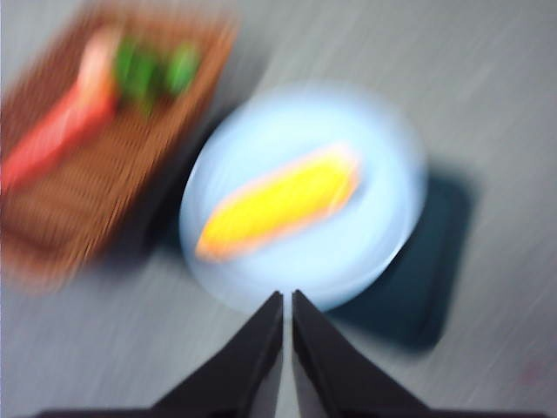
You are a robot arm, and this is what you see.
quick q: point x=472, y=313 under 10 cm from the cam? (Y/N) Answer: N
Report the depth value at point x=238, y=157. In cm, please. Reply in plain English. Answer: Looking through the camera, point x=238, y=157 is about 38 cm away.
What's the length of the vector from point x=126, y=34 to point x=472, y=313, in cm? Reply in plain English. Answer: From point x=126, y=34 to point x=472, y=313 it is 45 cm.
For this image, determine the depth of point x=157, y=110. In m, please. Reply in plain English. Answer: The distance between the lens and point x=157, y=110 is 0.42 m.
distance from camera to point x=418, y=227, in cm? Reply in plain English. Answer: The range from the camera to point x=418, y=227 is 33 cm.
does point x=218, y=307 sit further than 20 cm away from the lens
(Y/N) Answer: Y
